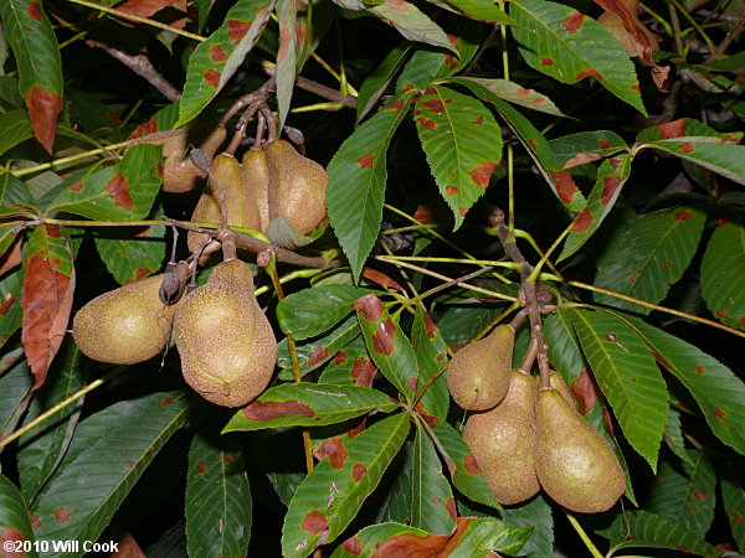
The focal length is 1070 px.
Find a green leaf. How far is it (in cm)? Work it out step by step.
Position in the image: (361, 184)
Opposite edges: (354, 275), (406, 92)
Apparent span = sqrt((406 - 354)^2 + (275 - 92)^2) = 190 px
Actual span ≈ 8.7 cm
Depth = focal length * actual span / apparent span = 1070 * 8.7 / 190 = 49.0 cm
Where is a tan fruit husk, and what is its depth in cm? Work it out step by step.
Position in the image: (225, 337)
Opposite edges: (220, 264), (231, 406)
Apparent span = sqrt((231 - 220)^2 + (406 - 264)^2) = 142 px
Actual span ≈ 5.9 cm
Depth = focal length * actual span / apparent span = 1070 * 5.9 / 142 = 44.5 cm
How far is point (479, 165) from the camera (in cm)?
46.9
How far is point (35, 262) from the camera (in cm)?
50.9
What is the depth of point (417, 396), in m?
0.50
